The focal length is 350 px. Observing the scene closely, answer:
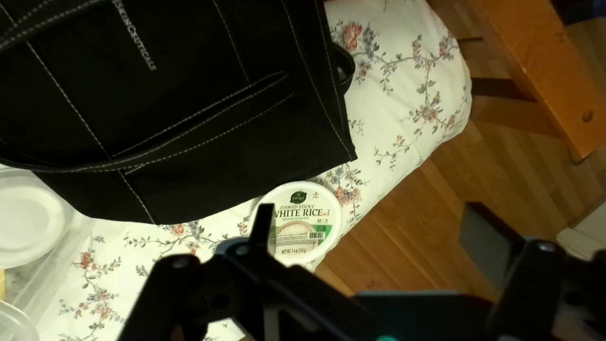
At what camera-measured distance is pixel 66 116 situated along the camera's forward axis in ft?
1.186

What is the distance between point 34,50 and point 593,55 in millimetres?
1748

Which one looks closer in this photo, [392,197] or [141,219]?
[141,219]

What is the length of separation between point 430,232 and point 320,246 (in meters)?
1.065

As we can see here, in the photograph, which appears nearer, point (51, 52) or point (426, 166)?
point (51, 52)

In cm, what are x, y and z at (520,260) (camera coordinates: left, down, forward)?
(-6.5, 2.7, 10.5)

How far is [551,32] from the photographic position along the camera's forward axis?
0.381 metres

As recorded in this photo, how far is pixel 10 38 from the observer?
0.304 metres

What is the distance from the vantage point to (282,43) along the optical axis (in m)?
0.403

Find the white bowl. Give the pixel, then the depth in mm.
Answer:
(303, 222), 509 mm

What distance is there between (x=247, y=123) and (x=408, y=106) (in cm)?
23.0

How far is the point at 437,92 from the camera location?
0.499 m

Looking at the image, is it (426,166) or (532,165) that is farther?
(532,165)

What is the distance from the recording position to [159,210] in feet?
1.401

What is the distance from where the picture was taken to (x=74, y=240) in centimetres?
48.3

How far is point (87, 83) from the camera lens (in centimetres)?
36.0

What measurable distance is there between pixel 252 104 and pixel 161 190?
149mm

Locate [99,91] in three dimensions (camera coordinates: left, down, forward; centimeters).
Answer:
(21.7, -8.6, 36.5)
